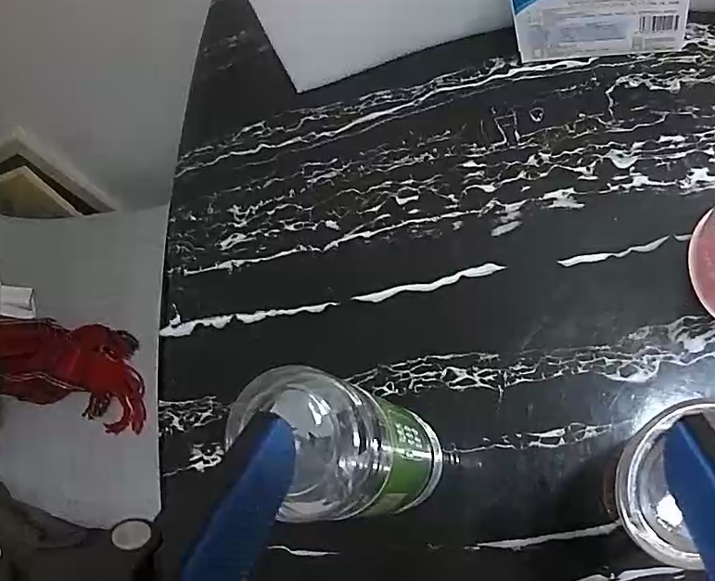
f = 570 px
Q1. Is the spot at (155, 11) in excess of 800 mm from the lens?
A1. no

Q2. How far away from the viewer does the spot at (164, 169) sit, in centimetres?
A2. 89.9 cm

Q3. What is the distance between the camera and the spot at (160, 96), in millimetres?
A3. 742 mm

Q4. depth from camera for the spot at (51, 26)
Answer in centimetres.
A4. 59.9 cm

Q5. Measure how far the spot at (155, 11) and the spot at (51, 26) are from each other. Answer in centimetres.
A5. 15.3 cm

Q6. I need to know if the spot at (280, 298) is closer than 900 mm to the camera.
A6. yes

